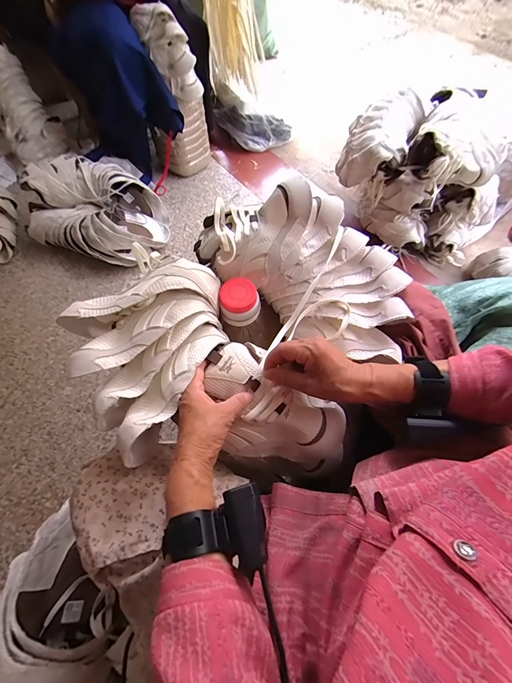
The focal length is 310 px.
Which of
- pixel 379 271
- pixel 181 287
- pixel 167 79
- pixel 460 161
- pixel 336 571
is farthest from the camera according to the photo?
pixel 167 79

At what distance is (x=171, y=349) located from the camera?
39.5cm

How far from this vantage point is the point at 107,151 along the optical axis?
3.919ft

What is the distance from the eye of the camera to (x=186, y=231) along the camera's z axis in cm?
110.0

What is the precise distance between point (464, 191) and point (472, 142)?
0.428 feet

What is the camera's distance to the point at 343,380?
1.165ft

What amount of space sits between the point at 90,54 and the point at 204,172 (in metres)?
0.47

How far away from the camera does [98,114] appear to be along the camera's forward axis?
111.0 centimetres

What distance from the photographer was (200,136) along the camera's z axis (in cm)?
115.3

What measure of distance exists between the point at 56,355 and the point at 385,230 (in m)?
1.07

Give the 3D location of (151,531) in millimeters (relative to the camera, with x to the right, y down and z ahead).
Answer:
(-114, 208, 339)

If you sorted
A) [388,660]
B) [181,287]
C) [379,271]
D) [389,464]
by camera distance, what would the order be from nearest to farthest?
[388,660] → [389,464] → [181,287] → [379,271]

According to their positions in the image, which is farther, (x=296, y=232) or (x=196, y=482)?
(x=296, y=232)

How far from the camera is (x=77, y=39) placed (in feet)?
3.17

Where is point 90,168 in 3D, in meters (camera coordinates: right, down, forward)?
(-0.531, -0.555, 0.991)

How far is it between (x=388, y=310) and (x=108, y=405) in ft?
1.25

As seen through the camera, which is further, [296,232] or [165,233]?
[165,233]

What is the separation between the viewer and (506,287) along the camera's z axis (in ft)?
2.52

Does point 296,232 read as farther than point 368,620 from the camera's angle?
Yes

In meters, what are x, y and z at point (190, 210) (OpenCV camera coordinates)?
(-0.242, -0.488, 1.152)

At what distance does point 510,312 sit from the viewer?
2.387 ft

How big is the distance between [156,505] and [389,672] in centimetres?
26.7

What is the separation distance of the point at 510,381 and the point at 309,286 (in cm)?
26.2
